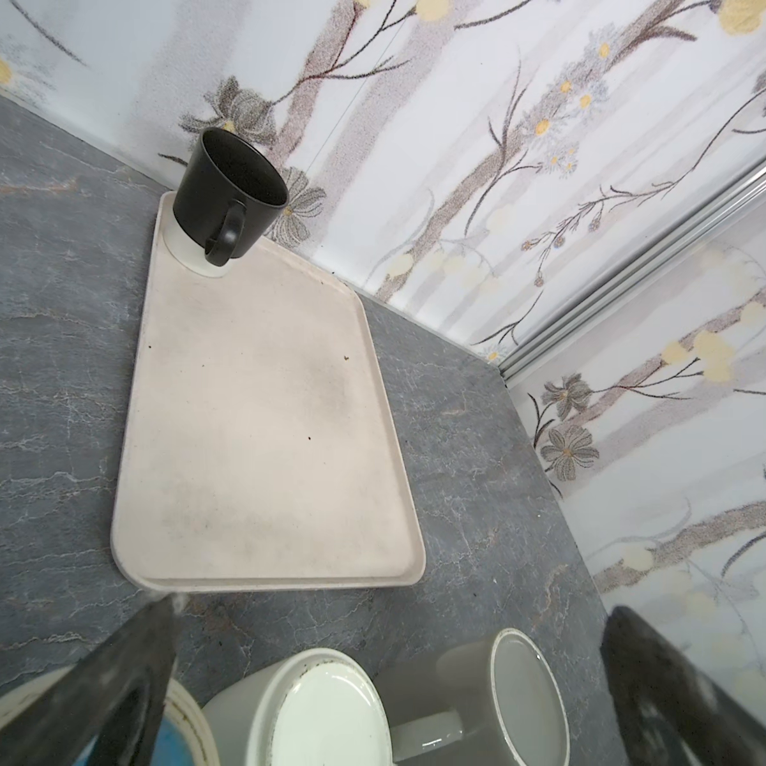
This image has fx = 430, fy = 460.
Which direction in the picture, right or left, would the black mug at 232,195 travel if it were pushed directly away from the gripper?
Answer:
Left
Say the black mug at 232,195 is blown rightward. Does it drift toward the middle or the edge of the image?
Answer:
The middle
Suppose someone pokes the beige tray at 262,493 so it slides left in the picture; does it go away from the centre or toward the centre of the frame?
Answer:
Away from the centre
